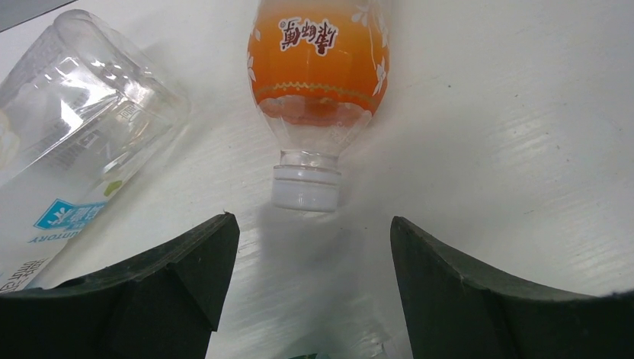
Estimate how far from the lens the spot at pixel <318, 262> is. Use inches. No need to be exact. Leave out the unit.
7
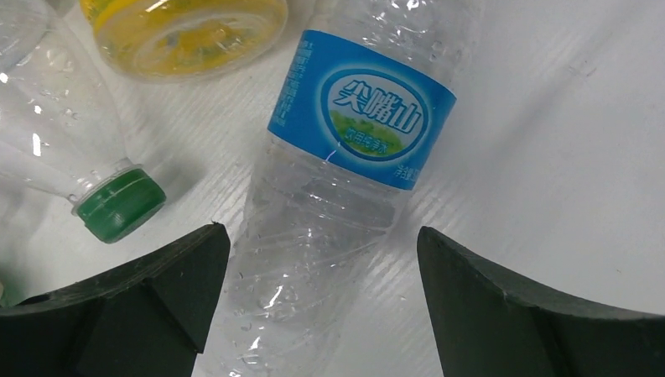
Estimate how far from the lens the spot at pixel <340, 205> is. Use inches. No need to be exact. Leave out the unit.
5
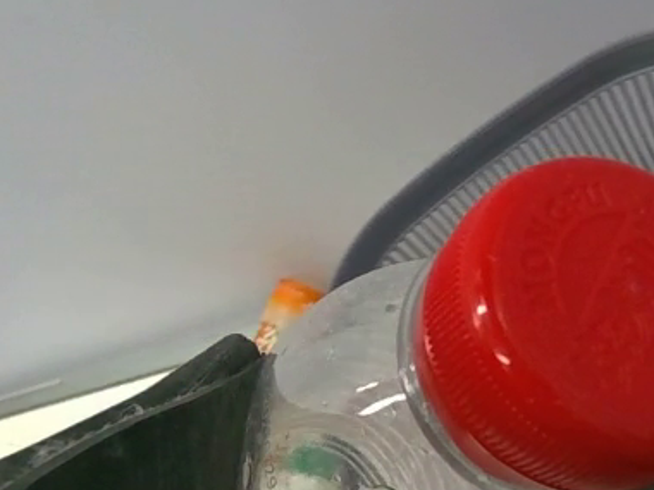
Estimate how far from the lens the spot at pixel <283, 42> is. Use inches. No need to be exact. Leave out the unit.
20
